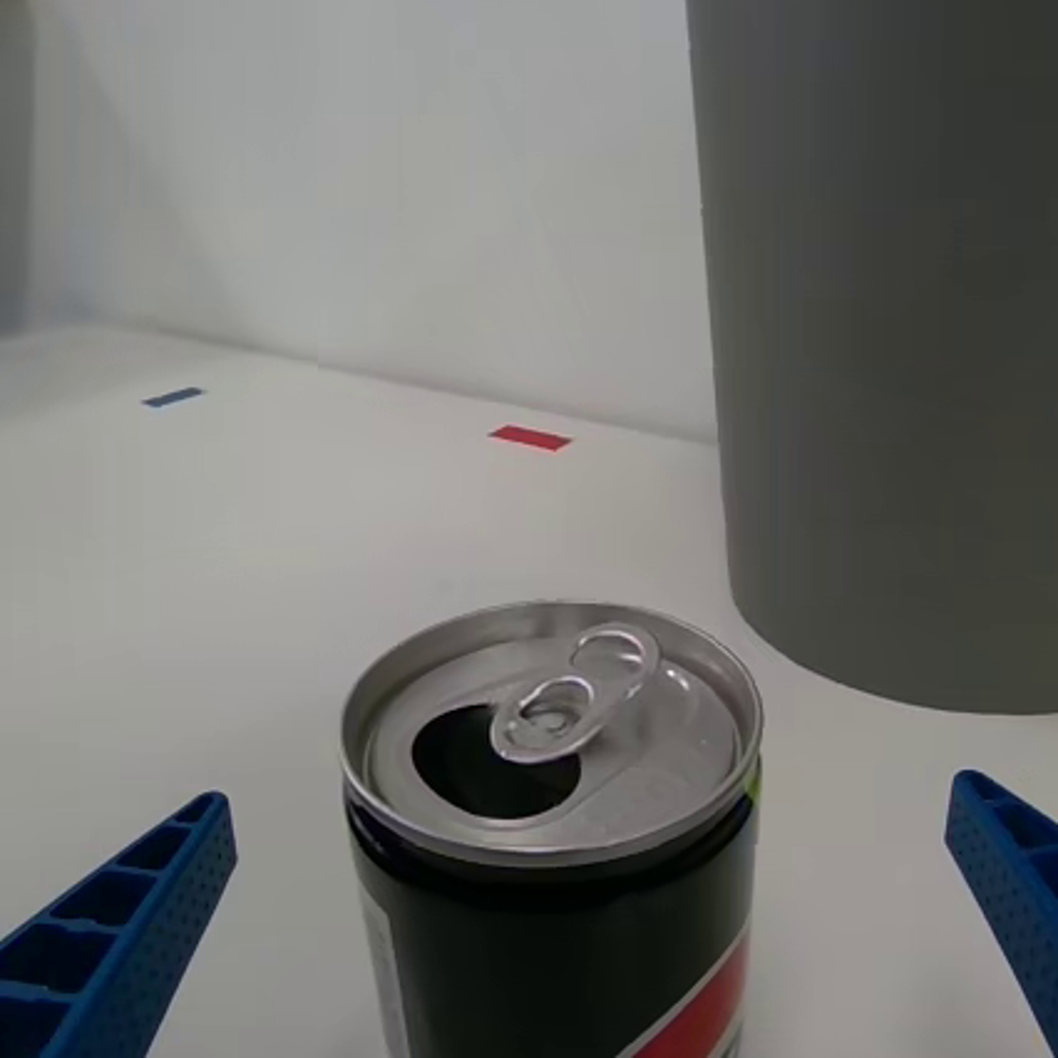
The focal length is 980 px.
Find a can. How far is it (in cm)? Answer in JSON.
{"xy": [560, 947], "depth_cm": 10.2}
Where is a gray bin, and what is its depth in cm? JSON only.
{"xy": [969, 279], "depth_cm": 23.3}
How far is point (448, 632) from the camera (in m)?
0.136
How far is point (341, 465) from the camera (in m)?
0.494
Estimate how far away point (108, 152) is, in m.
0.733
